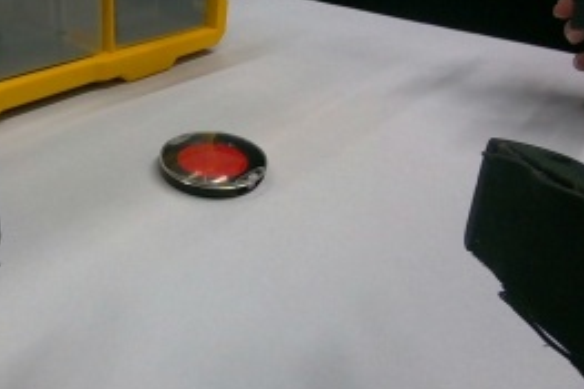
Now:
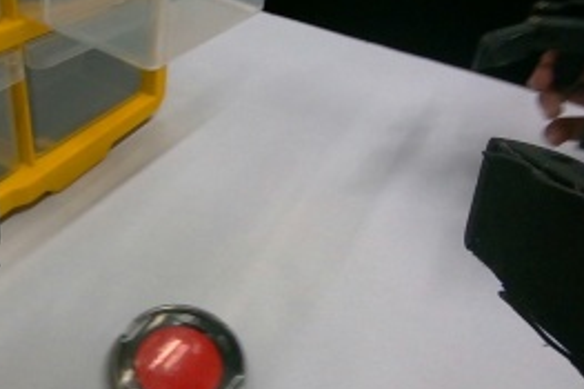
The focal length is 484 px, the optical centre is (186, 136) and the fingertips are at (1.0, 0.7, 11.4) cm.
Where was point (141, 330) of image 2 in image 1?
[184, 140]
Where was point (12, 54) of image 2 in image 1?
out of view
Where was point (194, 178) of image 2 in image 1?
[242, 83]
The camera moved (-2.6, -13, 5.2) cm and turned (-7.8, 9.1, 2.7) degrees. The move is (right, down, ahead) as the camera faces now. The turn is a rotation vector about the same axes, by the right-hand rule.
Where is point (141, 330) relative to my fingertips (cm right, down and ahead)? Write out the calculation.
Match in image 1: (184, 140)
Lens distortion: small
With the camera's turn undone = (184, 140) rotated by (7.8, -9.1, -2.7) degrees = (105, 75)
Disparity in y = 75 − 330 = -255 px
Pixels from centre = 75 − 136 = -61 px
Depth = (focal length × move down − pixels from centre × move ahead) ÷ disparity = (484 × (-13) − (-61) × 5.2) ÷ (-255) = (-6292 − (-317.2)) ÷ (-255) = -5974.8 ÷ (-255) = 23.4 cm
Right of the camera = (x − centre x) × depth ÷ focal length = (141 − 186) × 23.4 ÷ 484 = -2.2 cm
Down from the camera = (y − centre y) × depth ÷ focal length = (330 − 136) × 23.4 ÷ 484 = 9.4 cm
From the fingertips = (right, down, depth) − fingertips = (-2.2, 9.4, 23.4) − (1.0, 0.7, 11.4) = (-3.2, 8.7, 12.0) cm
If I closed now, would that point be between the fingertips? no
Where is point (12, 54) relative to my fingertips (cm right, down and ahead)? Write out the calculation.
Match in image 1: out of view, so can't triangulate
Depth ≈ 25.1 cm
Right of the camera = (x − centre x) × depth ÷ focal length = (12 − 186) × 25.1 ÷ 484 = -9.0 cm
Down from the camera = (y − centre y) × depth ÷ focal length = (54 − 136) × 25.1 ÷ 484 = -4.3 cm
From the fingertips = (right, down, depth) − fingertips = (-9.0, -4.3, 25.1) − (1.0, 0.7, 11.4) = (-10.0, -5.0, 13.7) cm
If I closed now, would that point be between the fingertips? no
